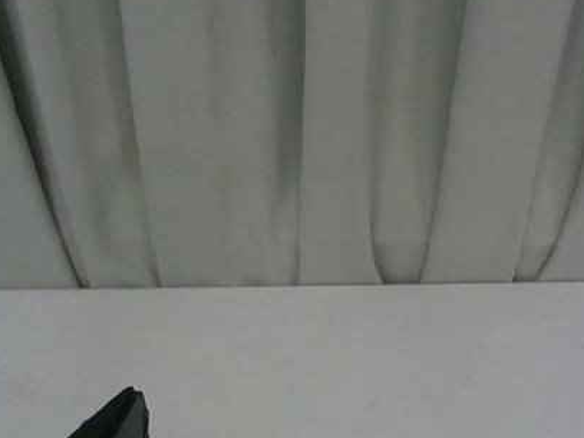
Compute the depth of the curtain near (306, 85) in camera coordinates. Report lengths in meters. Just the number.

0.481

Is it the case that the surface at (502, 224) lies farther from the camera than the surface at (500, 61)?

yes

How far does the surface at (501, 79) lie from the point of view of this shot, in meters? Just the number.

0.469

what depth is the surface at (286, 112) at
Report lengths in meters. Just the number.

0.509

The surface at (333, 401) is how far from the camera, in meters? Just the number.

0.458

How far is the surface at (524, 66) from where the picture was taken, in meters? Just the number.

0.463

Estimate the distance that separates the curtain near (306, 85) and the surface at (500, 61). Report lengths in meters. Just the number.

0.156

